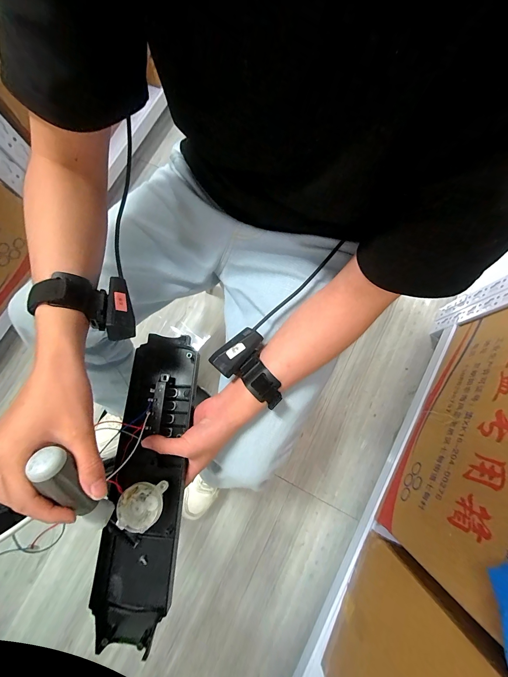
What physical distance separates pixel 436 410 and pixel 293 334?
0.554 metres

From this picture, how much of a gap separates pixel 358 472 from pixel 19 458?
900 mm

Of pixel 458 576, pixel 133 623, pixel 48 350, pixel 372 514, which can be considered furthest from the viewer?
pixel 372 514

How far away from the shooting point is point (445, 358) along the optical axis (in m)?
0.791

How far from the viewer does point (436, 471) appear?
0.591 m

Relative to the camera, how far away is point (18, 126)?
0.688 metres

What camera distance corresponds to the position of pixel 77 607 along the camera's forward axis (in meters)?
0.815

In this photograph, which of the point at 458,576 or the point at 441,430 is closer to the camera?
the point at 458,576

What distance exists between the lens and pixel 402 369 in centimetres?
94.5

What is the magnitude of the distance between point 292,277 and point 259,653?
101.8cm

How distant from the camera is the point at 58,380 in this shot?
0.795 feet

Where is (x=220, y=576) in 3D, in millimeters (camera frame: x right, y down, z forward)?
(-99, 704, 844)

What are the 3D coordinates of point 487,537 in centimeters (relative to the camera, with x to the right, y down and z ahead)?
(34.5, 29.4, 42.1)

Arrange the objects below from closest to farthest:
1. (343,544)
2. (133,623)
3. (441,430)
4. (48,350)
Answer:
(48,350) → (133,623) → (441,430) → (343,544)

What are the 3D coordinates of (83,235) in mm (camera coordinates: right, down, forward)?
(-177, -107, 297)

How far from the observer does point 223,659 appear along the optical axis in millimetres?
818

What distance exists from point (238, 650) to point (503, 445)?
90.3 centimetres

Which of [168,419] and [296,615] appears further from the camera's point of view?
[296,615]

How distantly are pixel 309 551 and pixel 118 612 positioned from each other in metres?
0.681

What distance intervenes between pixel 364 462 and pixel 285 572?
39.3 cm

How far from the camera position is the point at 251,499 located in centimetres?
87.3

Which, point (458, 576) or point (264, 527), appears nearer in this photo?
point (458, 576)

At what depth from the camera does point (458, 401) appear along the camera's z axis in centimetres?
63.8
